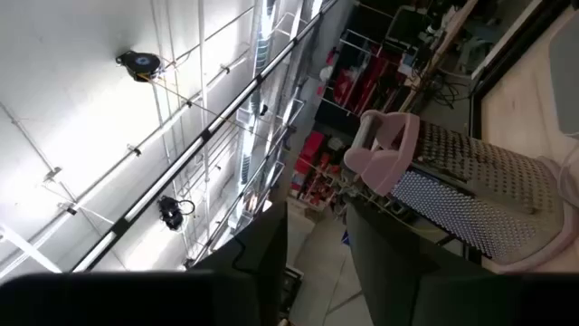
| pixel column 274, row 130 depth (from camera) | 5.7 meters |
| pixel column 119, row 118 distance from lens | 2.9 meters |
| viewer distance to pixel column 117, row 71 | 2.7 meters |
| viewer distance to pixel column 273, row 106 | 5.5 meters |
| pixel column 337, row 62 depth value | 5.0 meters |
